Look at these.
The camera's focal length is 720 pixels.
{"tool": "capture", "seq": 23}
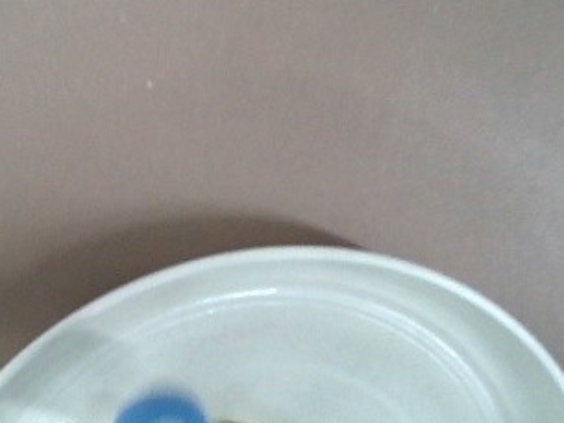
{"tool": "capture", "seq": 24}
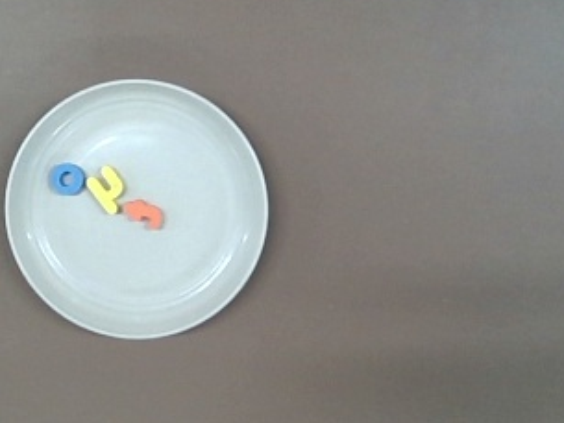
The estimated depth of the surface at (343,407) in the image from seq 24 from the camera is 23.6 inches.
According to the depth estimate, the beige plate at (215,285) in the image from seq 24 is 22.1 inches from the camera.
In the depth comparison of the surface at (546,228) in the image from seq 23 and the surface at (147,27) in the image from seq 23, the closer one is the surface at (147,27) in the image from seq 23.
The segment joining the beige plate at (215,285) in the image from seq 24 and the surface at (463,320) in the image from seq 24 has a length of 8.1 inches.
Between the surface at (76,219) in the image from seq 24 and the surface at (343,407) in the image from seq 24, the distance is 10.5 inches.
